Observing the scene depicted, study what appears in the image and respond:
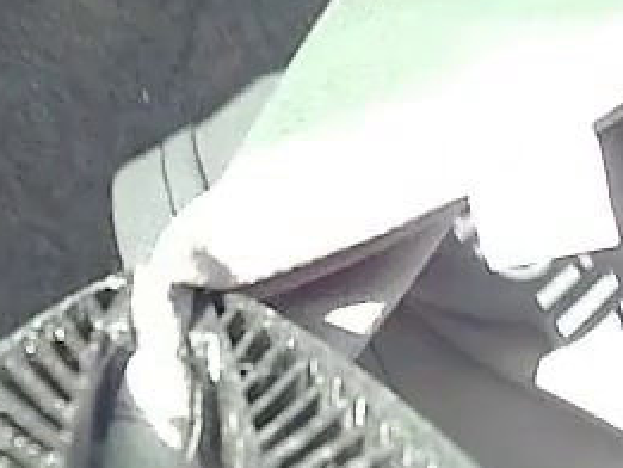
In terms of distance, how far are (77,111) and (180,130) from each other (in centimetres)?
2.1

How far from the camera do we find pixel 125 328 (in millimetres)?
121

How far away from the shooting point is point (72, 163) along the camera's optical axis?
0.217 metres

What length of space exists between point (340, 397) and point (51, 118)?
5.01 inches

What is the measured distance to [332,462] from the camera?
0.099m

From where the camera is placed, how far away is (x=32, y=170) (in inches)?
8.60

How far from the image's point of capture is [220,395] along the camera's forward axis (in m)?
0.112

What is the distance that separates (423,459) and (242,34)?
0.125 metres

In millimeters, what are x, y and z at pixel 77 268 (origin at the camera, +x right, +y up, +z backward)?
(-48, -7, -222)

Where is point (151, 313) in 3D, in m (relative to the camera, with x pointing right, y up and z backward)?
(-0.018, -0.009, -0.125)

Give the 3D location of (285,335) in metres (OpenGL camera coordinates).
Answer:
(-0.003, -0.011, -0.117)

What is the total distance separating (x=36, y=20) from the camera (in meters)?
0.210

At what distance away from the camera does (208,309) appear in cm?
12.6

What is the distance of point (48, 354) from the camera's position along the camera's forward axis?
0.370 feet

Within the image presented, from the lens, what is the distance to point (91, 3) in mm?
208
